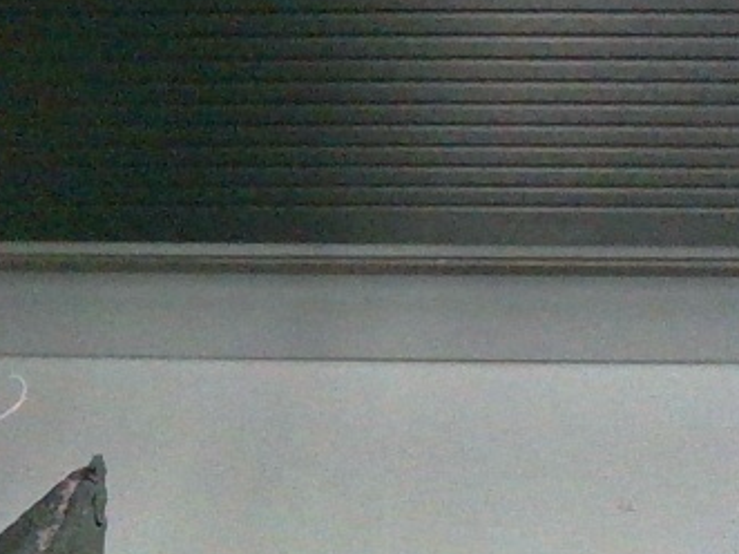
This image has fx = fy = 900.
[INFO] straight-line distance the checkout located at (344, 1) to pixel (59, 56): 27.3 cm
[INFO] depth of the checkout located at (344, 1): 80.9 cm
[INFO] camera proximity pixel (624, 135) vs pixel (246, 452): Pixel (624, 135)
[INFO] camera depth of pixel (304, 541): 87.3 cm
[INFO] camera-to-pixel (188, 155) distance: 89.5 cm
